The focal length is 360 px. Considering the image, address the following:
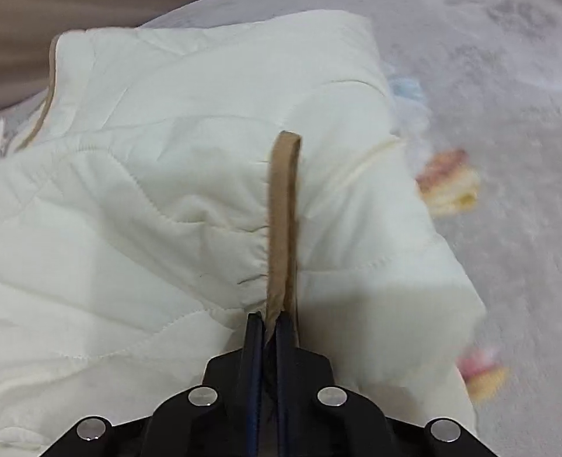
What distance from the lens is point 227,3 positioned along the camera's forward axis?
0.944ft

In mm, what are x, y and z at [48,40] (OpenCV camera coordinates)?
(-269, -220, 309)

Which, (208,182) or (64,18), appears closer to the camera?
(208,182)

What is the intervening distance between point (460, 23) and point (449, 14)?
0.050ft

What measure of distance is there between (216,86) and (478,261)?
0.154 meters

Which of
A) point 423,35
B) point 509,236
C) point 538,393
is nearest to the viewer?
point 538,393

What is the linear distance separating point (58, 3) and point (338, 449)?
0.440 meters

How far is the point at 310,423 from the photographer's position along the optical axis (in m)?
0.072

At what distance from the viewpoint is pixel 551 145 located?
0.526ft

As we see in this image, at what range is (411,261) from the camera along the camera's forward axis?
0.354ft

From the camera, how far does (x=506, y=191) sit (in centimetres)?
15.7

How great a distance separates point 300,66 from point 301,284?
107 mm

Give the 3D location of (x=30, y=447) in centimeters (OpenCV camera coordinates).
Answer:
(-13.0, 11.4, 12.5)

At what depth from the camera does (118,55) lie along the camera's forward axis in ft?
0.733

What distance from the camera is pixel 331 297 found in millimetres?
118

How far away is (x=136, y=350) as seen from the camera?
15.1 cm

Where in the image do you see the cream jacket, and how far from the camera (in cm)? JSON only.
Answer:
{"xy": [98, 254], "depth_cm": 16.7}

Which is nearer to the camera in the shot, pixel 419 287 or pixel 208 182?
pixel 419 287
